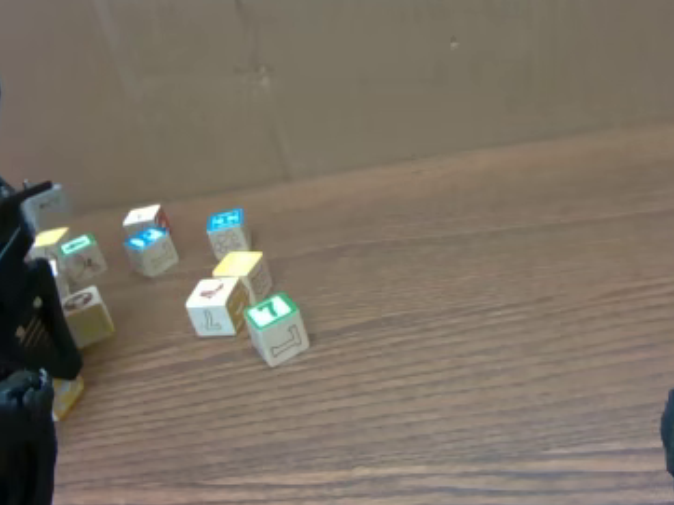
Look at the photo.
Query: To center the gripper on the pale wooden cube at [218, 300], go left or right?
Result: Left, I think.
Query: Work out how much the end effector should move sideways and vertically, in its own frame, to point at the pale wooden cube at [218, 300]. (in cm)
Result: Shift 11.0 cm left and 17.2 cm down.
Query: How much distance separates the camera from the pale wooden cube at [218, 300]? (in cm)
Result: 41.6 cm or so.
